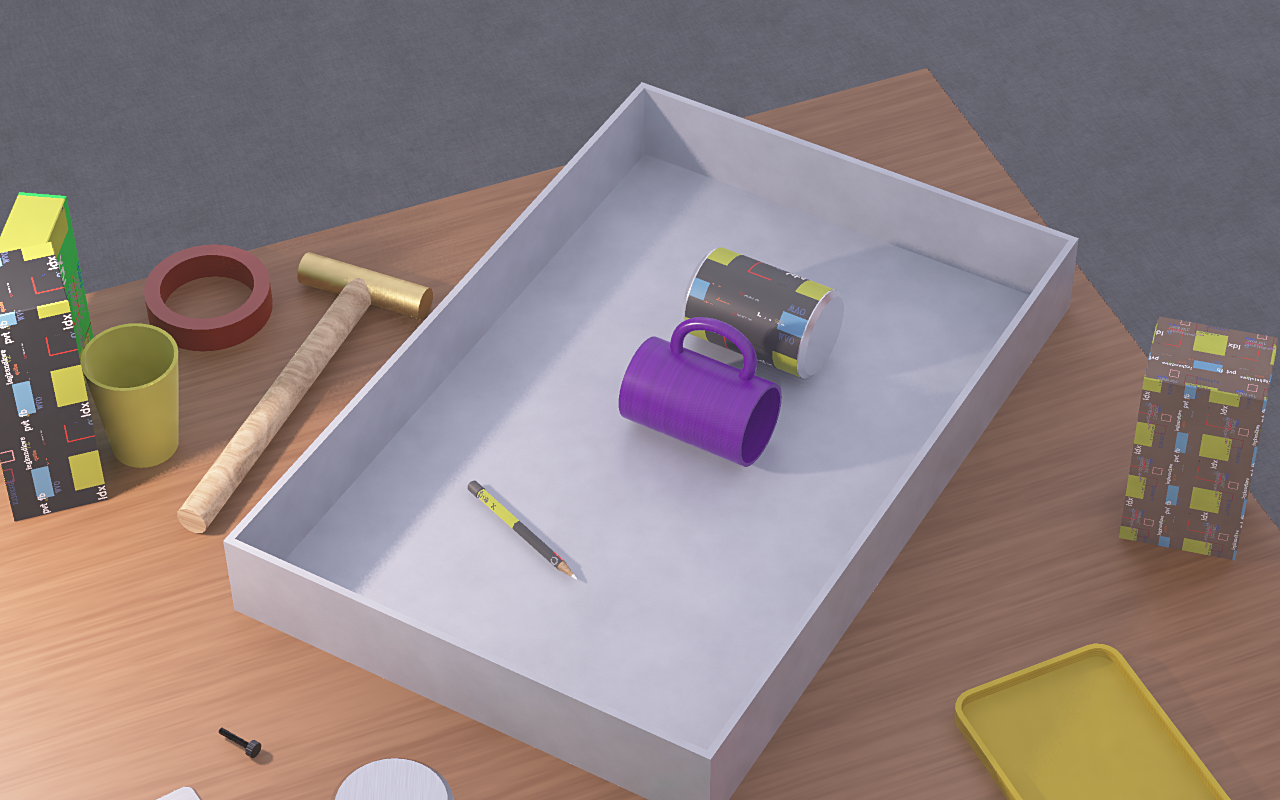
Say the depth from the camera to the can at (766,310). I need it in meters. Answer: 2.29 meters.
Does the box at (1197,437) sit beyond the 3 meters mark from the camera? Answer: no
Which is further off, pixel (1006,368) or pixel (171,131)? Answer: It's pixel (171,131).
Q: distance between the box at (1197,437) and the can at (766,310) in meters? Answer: Straight line: 0.36 meters.
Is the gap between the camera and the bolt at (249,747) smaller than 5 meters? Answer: yes
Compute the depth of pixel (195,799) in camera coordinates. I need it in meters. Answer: About 2.03 meters from the camera.
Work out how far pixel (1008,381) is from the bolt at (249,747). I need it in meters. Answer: About 0.66 meters apart.
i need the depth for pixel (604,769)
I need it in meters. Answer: It's roughly 2.05 meters from the lens.
